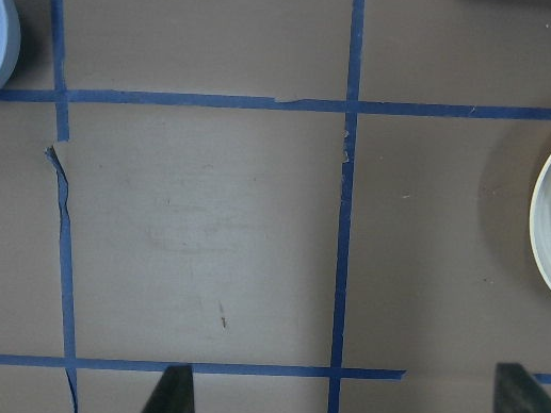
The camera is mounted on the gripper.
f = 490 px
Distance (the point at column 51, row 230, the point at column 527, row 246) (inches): 16
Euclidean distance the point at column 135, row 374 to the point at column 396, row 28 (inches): 15
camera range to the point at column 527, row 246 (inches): 16
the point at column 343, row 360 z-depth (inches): 18
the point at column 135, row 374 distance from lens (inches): 18
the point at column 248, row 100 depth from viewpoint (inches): 16
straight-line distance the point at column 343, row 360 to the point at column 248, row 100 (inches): 10
